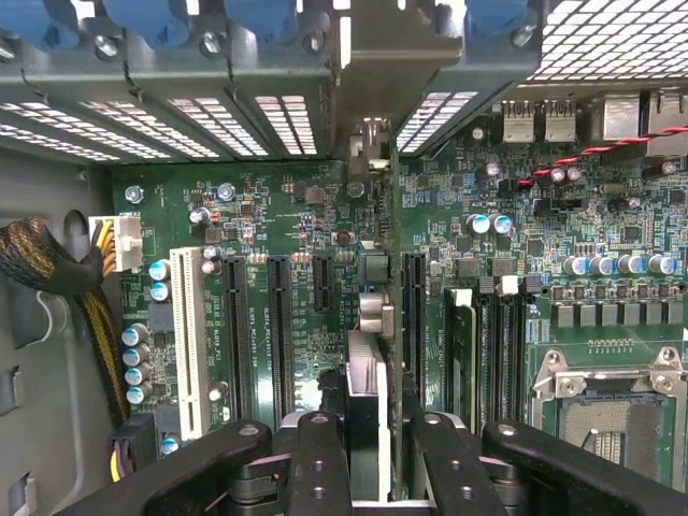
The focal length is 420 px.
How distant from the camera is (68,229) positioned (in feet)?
0.576

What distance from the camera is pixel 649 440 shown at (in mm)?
204

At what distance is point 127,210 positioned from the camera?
192 mm

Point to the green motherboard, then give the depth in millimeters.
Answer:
(281, 215), 193 millimeters

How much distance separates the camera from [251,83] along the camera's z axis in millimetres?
89

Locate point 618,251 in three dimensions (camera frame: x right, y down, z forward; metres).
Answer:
(0.130, -0.006, 0.197)

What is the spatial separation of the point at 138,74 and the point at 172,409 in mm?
158

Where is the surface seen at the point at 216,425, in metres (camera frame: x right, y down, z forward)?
(-0.060, 0.076, 0.199)

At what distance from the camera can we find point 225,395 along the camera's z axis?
19.7 cm

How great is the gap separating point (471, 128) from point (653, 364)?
14.4 centimetres

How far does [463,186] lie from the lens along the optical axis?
0.634 ft

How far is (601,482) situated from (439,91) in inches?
3.47

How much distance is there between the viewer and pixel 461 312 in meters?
0.178

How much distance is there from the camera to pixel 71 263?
0.135 m

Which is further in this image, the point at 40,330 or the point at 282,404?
the point at 282,404

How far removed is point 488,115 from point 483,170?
2.3cm

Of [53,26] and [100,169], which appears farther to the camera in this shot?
[100,169]

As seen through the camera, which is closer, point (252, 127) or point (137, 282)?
point (252, 127)

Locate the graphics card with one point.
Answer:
(366, 356)
